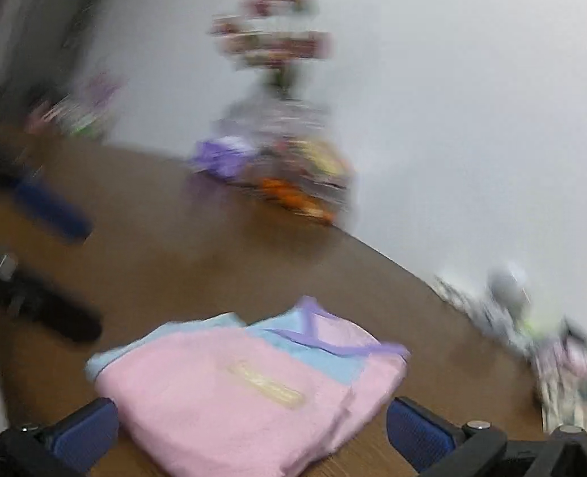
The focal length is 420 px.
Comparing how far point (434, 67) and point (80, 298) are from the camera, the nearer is point (80, 298).
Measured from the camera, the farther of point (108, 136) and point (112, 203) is point (108, 136).
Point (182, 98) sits 159.2 centimetres from the camera.
